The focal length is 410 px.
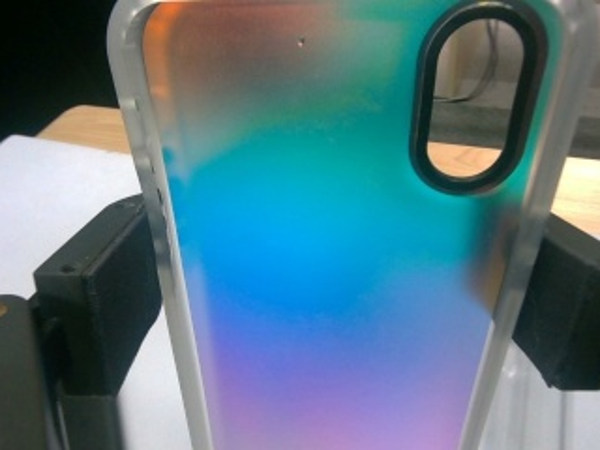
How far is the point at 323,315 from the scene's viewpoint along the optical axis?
8.5cm

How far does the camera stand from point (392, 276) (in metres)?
0.080

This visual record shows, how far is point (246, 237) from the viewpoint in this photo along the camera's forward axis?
0.254 ft

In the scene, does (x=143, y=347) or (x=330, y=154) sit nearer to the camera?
(x=330, y=154)

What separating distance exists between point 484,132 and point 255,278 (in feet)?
4.997

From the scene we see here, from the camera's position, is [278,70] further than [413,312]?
No

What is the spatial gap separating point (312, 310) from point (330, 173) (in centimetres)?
3.0

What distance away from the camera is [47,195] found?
1.476 ft

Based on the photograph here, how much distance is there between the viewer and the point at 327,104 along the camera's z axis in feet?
0.215

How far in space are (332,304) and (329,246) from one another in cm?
1.4

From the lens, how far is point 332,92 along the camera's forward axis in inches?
2.54

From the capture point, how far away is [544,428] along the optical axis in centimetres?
21.3

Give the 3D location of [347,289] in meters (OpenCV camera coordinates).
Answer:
(0.010, 0.013, 0.082)

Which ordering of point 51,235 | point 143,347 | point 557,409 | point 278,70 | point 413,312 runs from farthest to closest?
point 51,235
point 143,347
point 557,409
point 413,312
point 278,70

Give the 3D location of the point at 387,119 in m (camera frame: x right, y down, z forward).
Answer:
(0.014, -0.017, 0.066)

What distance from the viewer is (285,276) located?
0.081m
